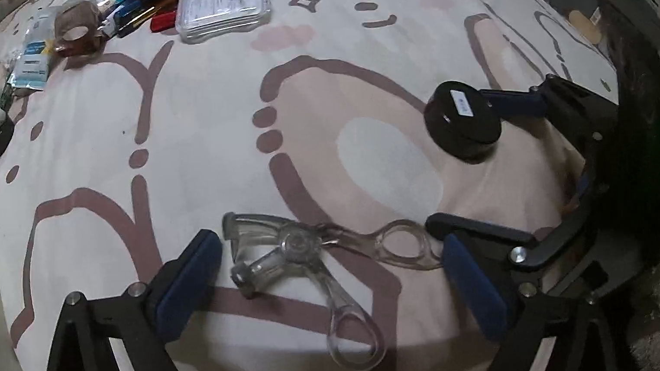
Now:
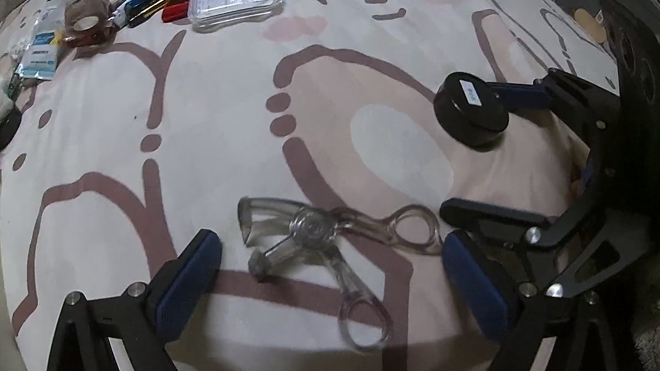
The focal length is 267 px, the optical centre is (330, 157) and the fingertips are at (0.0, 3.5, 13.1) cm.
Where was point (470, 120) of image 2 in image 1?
[461, 133]
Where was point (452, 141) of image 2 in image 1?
[442, 153]
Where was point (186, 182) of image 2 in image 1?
[173, 197]
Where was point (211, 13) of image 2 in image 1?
[199, 23]
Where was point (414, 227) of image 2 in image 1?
[402, 241]
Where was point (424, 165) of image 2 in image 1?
[413, 179]
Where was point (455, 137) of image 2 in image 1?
[445, 149]
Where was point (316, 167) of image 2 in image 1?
[302, 183]
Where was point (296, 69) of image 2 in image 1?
[283, 82]
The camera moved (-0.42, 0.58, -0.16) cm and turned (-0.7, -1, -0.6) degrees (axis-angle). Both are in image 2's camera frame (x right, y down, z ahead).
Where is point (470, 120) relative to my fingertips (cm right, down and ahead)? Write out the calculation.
In image 1: (461, 133)
Lens distortion: too large to triangulate
Depth by eye ≈ 12.9 cm
Right of the camera ≈ 7.6 cm
Down from the camera ≈ -2.0 cm
Offset = (right, down, depth) - fingertips = (7.6, -2.0, 12.9) - (0.0, 3.5, 13.1) = (7.6, -5.5, -0.2) cm
Between the fingers? no
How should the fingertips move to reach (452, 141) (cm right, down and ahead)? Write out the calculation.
In image 1: (442, 153)
Lens distortion: too large to triangulate
Depth by eye ≈ 13.8 cm
Right of the camera ≈ 6.8 cm
Down from the camera ≈ -0.9 cm
Offset = (right, down, depth) - fingertips = (6.8, -0.9, 13.8) - (0.0, 3.5, 13.1) = (6.8, -4.4, 0.7) cm
Between the fingers? no
